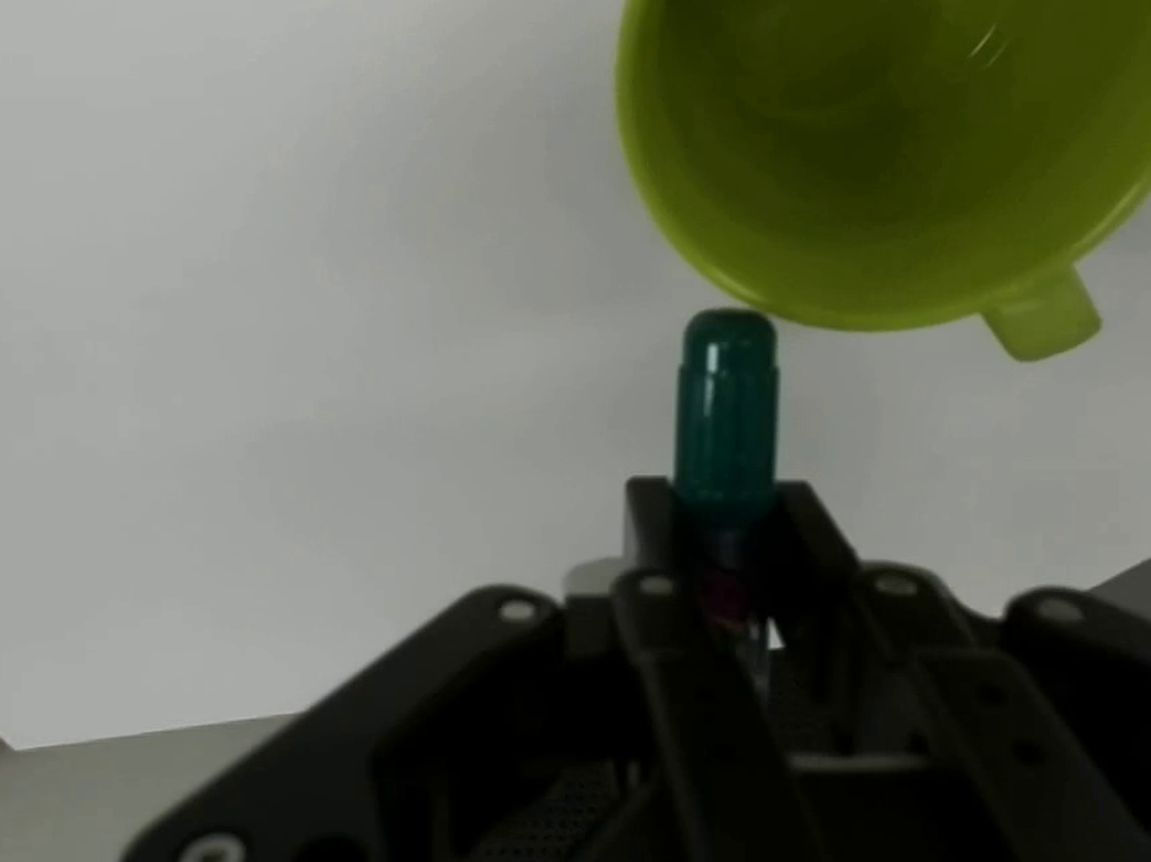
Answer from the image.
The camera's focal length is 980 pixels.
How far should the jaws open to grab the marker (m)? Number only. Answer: 0.016
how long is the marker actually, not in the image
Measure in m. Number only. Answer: 0.036
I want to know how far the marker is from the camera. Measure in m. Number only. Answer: 0.156
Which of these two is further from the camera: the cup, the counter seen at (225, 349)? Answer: counter
